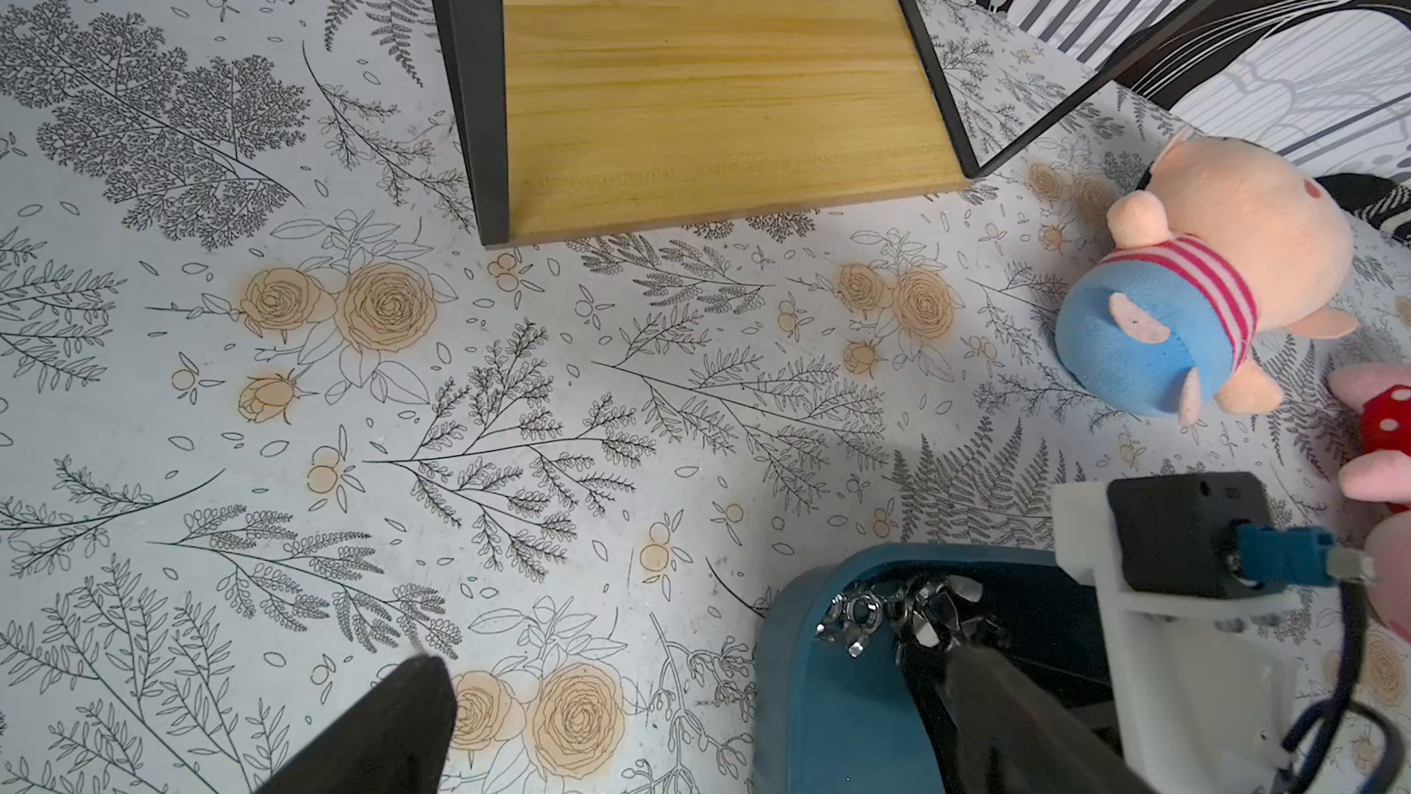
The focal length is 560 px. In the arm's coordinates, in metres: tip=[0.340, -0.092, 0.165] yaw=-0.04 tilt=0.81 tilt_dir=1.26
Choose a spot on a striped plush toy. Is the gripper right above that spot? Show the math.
Striped plush toy: pixel (1228, 263)
Spot straight below the gripper: (588, 596)
Gap right in the image ≈ 0.329 m
Gap up in the image ≈ 0.155 m
Image right, in the arm's axes = (cos(yaw), sin(yaw)) = (cos(-0.04), sin(-0.04)) = (0.999, -0.040)
Image up, in the arm's axes = (-sin(yaw), cos(yaw)) = (0.040, 0.999)
Move = gap right · image right + gap up · image up = 0.329 · (0.999, -0.040) + 0.155 · (0.040, 0.999) = (0.335, 0.142) m
New position = tip + move = (0.340, -0.092) + (0.335, 0.142) = (0.675, 0.050) m
Distance to move = √(0.335² + 0.142²) = 0.364 m
Lined up (within 0.02 m)? 0.364 ≥ 0.02, so no
